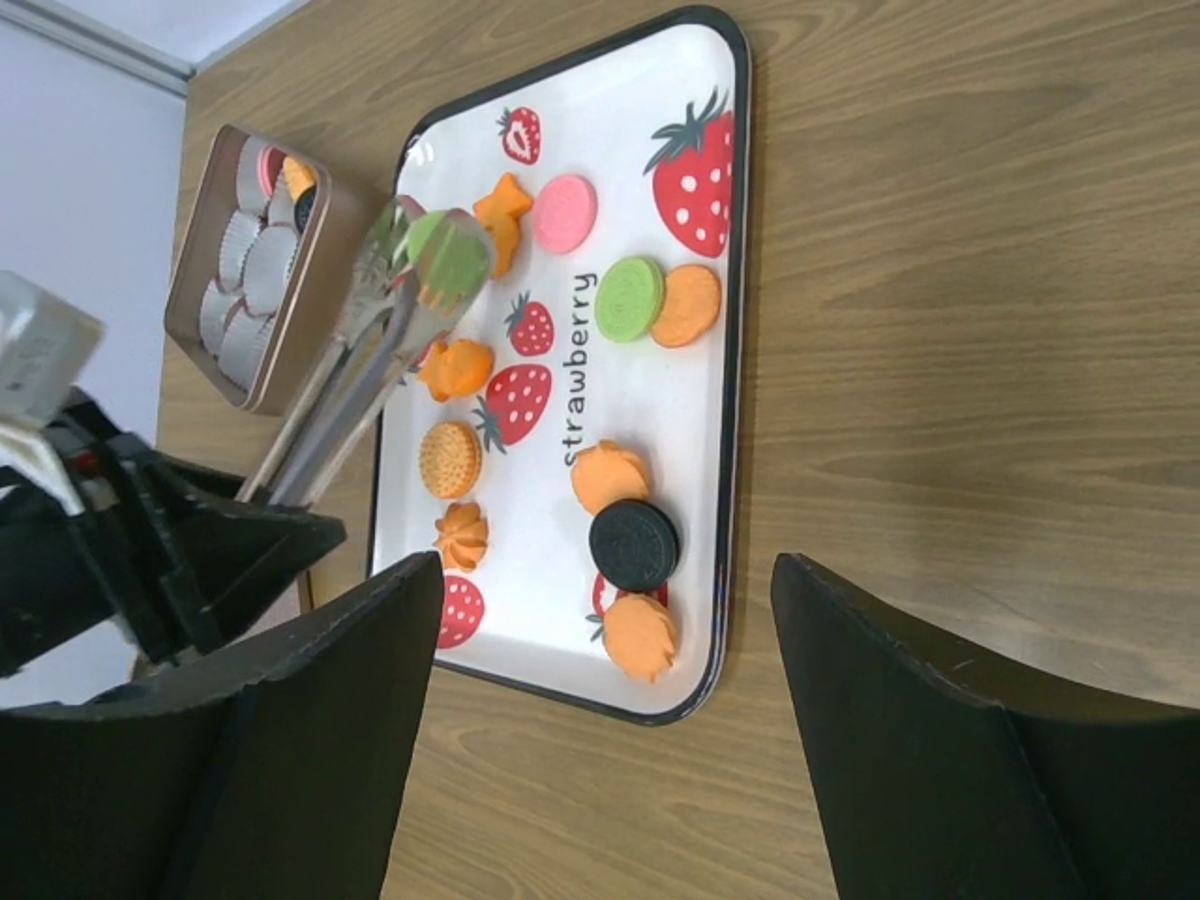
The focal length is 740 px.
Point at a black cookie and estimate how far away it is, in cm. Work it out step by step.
Pixel: (634, 539)
Opposite edges: (634, 501), (634, 591)
Size in the image = 591 − 501 = 90 px
True size ≈ 4.4 cm
Depth = focal length × true size / size in the image = 740 × 4.4 / 90 = 36.2 cm
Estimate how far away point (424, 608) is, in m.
0.135
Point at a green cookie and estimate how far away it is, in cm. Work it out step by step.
Pixel: (630, 289)
Opposite edges: (629, 257), (629, 340)
Size in the image = 340 − 257 = 83 px
True size ≈ 4.4 cm
Depth = focal length × true size / size in the image = 740 × 4.4 / 83 = 39.2 cm
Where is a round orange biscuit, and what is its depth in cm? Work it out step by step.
Pixel: (452, 454)
Opposite edges: (450, 422), (450, 497)
Size in the image = 497 − 422 = 75 px
True size ≈ 4.6 cm
Depth = focal length × true size / size in the image = 740 × 4.6 / 75 = 45.4 cm
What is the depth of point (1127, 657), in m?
0.252
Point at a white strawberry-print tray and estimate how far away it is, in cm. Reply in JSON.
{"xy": [640, 113], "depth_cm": 39.3}
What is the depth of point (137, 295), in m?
0.777
